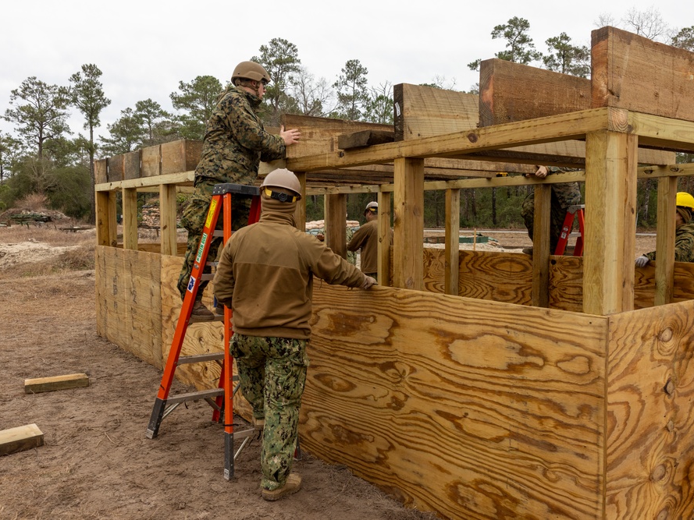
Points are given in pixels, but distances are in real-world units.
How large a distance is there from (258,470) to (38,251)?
704 inches

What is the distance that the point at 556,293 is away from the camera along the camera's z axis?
594 centimetres

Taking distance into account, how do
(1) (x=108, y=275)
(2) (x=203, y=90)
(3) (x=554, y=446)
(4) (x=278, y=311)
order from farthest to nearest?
1. (2) (x=203, y=90)
2. (1) (x=108, y=275)
3. (4) (x=278, y=311)
4. (3) (x=554, y=446)

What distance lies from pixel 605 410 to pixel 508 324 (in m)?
0.59

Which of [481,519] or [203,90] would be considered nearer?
[481,519]

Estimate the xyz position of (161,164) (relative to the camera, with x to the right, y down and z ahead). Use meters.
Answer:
(-2.11, -1.10, 6.67)

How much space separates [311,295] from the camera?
3723mm

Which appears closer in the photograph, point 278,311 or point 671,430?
point 671,430

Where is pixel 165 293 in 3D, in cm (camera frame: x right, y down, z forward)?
(-206, 38, 662)

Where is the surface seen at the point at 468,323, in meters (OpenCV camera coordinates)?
(0.64, 0.34, 3.06)

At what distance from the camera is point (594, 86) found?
2.58 meters

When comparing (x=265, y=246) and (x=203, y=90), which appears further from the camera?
(x=203, y=90)

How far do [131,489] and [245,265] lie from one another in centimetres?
174

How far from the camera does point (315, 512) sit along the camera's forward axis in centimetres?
351

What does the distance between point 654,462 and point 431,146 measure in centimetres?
199

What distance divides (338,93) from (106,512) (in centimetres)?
4808

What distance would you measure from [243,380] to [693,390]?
2.70 m

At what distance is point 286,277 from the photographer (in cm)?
356

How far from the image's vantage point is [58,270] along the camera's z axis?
58.3 ft

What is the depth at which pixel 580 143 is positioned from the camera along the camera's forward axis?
3967mm

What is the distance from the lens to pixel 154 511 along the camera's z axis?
359 cm

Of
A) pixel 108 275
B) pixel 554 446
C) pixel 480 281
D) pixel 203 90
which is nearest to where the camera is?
pixel 554 446

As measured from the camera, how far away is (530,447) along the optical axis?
2772 mm
